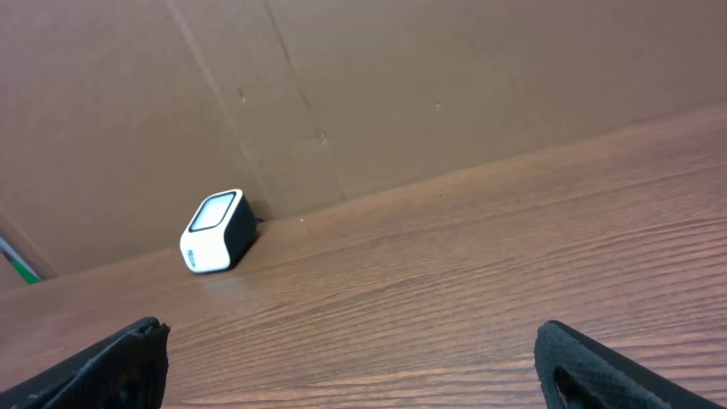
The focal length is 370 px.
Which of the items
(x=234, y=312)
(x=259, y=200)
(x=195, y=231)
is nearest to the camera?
(x=234, y=312)

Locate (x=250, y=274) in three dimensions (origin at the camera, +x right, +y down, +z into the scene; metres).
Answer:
(-0.162, 0.105, 0.541)

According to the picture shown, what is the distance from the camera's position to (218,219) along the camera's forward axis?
58.4cm

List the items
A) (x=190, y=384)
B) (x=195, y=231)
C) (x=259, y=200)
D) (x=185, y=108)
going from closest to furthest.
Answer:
(x=190, y=384) < (x=195, y=231) < (x=185, y=108) < (x=259, y=200)

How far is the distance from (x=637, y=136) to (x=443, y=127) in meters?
0.267

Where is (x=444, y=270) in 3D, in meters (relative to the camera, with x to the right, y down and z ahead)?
(0.091, 0.074, 0.399)

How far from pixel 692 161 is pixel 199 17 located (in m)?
0.681

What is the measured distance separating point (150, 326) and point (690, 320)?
33.6cm

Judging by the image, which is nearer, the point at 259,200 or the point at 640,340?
the point at 640,340

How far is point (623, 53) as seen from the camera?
504 millimetres

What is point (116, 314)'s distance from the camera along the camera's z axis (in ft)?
1.888

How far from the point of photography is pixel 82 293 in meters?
0.707

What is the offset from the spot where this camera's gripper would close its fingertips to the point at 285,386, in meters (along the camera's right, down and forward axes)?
(-0.067, 0.132, 0.237)

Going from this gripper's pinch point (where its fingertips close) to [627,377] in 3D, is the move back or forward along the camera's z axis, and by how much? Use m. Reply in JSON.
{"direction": "back", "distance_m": 0.027}

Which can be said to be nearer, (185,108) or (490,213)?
(490,213)

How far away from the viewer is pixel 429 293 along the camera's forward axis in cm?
37.6

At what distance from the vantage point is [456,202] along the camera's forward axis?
1.712ft

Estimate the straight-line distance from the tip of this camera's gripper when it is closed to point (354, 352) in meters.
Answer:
0.267

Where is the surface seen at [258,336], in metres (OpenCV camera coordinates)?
(-0.113, 0.149, 0.409)

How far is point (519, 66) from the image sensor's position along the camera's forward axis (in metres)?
0.528

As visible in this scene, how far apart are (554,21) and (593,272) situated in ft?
1.171

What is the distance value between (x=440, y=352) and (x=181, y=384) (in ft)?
0.892

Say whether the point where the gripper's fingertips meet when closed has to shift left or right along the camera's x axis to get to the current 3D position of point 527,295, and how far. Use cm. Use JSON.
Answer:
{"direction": "right", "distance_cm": 15.0}

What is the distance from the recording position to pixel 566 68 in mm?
522

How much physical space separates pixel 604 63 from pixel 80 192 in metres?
0.977

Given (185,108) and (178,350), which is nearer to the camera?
(178,350)

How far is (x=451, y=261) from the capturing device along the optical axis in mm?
409
